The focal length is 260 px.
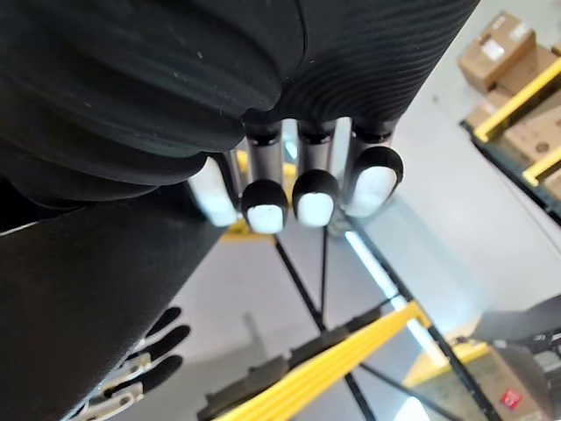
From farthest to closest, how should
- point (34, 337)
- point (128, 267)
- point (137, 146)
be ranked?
point (128, 267) > point (34, 337) > point (137, 146)

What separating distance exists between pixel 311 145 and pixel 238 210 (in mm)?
43

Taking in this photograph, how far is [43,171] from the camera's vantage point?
65mm

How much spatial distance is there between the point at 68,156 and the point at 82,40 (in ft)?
0.082

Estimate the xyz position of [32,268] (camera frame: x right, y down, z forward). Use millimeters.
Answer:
(-76, 15, 84)

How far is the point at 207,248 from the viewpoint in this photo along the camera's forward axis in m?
0.125

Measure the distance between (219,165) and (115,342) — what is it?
7.4cm

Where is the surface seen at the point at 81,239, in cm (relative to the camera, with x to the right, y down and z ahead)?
(-6.8, 0.6, 9.3)

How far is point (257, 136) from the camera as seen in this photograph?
11.4cm

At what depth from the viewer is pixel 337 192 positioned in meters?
0.112

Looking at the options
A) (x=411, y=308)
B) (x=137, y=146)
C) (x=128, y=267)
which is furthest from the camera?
(x=411, y=308)

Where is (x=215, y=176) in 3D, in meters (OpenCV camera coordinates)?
(-0.022, -0.017, 0.101)

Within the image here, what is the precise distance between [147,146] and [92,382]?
82 mm

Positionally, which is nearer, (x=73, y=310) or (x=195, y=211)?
(x=73, y=310)

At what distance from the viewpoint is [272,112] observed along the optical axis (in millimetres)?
93

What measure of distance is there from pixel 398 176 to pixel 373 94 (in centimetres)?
3.5

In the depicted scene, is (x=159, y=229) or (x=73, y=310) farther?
(x=159, y=229)

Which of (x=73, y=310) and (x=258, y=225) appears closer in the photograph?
(x=73, y=310)

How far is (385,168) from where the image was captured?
0.097m

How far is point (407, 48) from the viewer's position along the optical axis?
64mm

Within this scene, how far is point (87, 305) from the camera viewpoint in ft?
0.301

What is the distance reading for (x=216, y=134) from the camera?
2.59 inches

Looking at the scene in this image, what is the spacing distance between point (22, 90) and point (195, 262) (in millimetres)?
88
